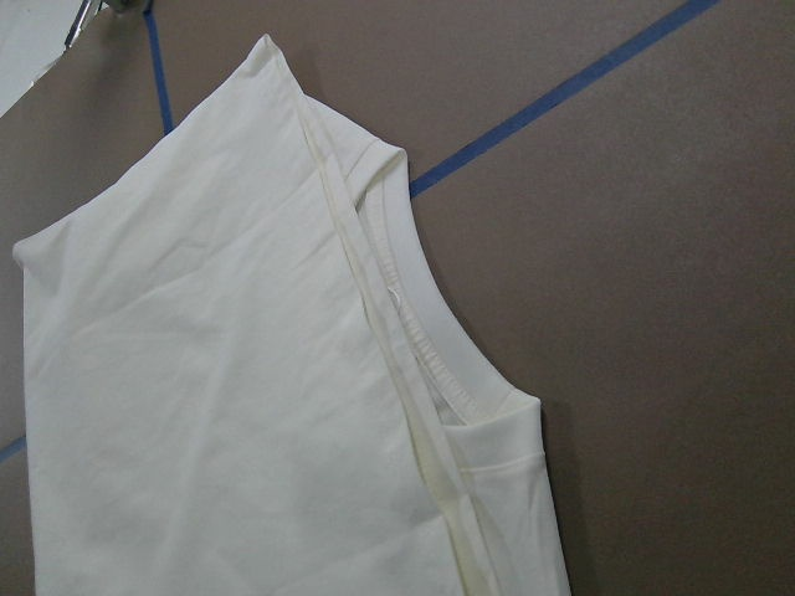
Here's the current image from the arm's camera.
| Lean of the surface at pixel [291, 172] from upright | 90° |
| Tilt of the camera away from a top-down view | 34° |
